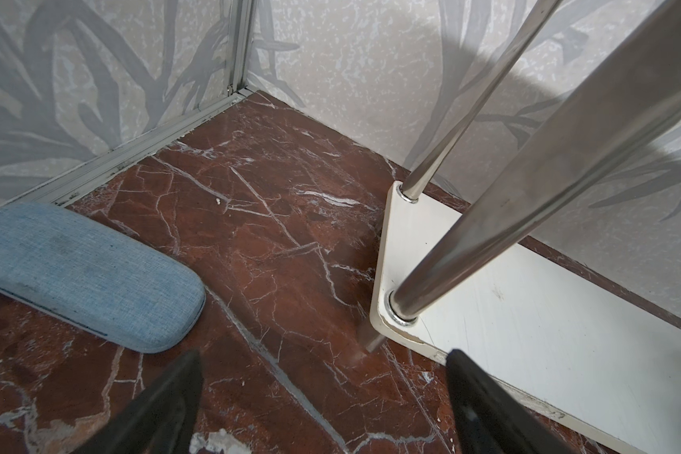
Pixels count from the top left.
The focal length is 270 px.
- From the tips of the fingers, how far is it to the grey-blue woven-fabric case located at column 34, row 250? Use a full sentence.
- The gap between the jaw tips and the grey-blue woven-fabric case located at column 34, row 250 is about 216 millimeters.
